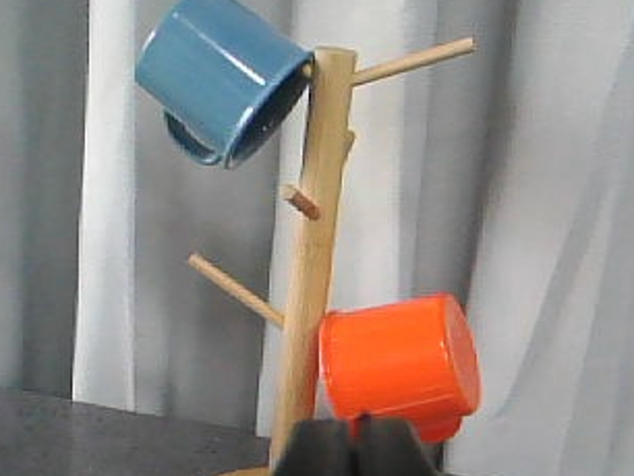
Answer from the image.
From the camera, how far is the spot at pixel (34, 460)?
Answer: 66.2cm
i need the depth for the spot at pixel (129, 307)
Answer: 70.8cm
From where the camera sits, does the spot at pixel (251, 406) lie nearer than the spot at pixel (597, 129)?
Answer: Nope
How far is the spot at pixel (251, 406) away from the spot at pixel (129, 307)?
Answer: 11.7cm
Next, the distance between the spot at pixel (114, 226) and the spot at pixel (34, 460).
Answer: 16.0cm
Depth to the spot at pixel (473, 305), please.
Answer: 66.5cm
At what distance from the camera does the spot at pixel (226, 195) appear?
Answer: 70.2cm
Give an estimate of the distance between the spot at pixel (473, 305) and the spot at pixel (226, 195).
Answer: 18.4cm
